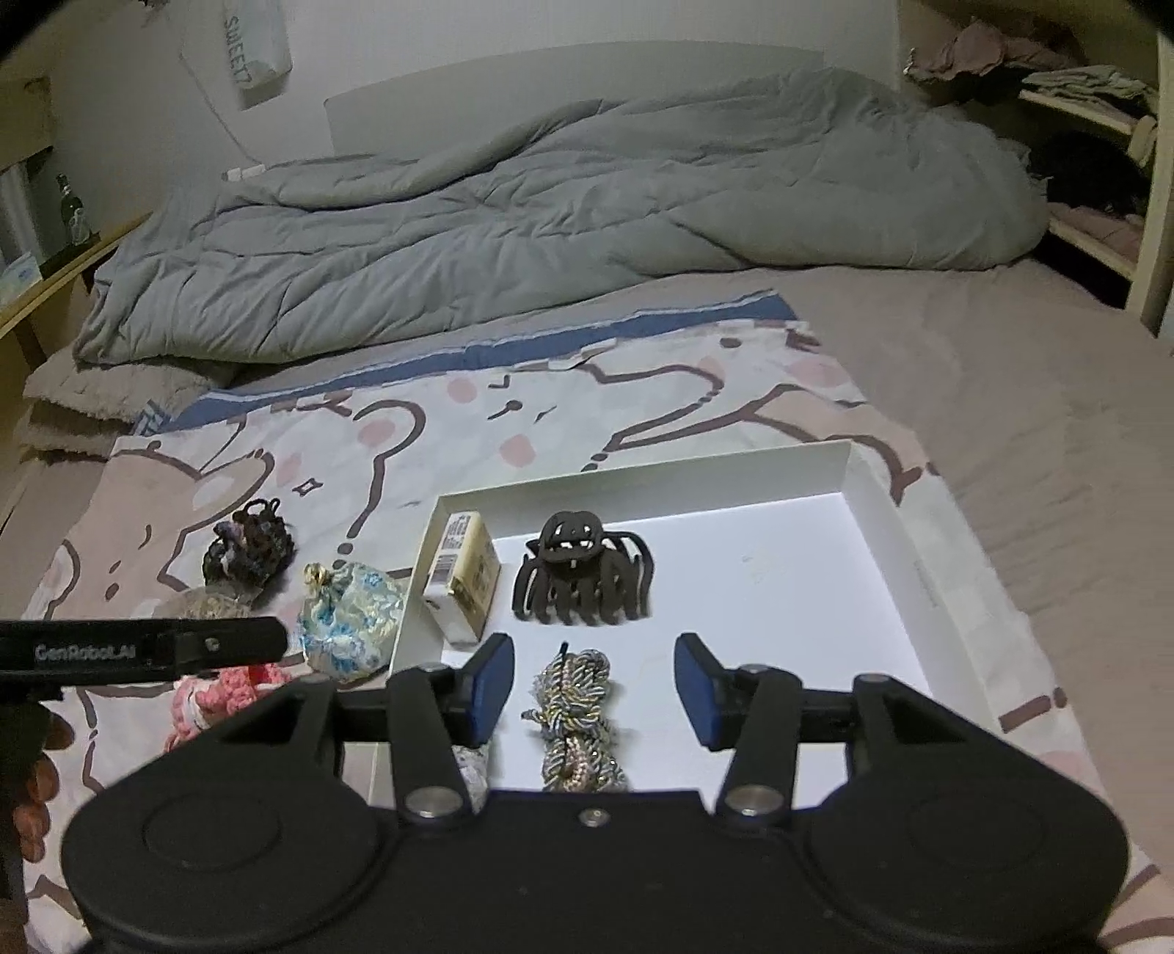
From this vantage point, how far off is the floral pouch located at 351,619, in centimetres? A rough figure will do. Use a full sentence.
The estimated depth of the floral pouch located at 351,619 from the camera is 35 cm.
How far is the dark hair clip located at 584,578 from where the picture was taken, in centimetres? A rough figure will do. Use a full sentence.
From the lens, the dark hair clip located at 584,578 is about 34 cm away.
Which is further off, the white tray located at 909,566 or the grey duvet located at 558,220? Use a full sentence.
Between the white tray located at 909,566 and the grey duvet located at 558,220, the one lying at greater depth is the grey duvet.
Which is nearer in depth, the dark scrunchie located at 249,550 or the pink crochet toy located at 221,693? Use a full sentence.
Comparing how far the dark scrunchie located at 249,550 and the pink crochet toy located at 221,693 are from the camera, the nearer is the pink crochet toy.
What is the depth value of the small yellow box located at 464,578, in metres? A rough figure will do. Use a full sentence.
The small yellow box located at 464,578 has a depth from the camera of 0.34 m.
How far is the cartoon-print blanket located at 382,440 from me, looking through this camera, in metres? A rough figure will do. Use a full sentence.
From the viewpoint of this photo, the cartoon-print blanket located at 382,440 is 0.53 m away.
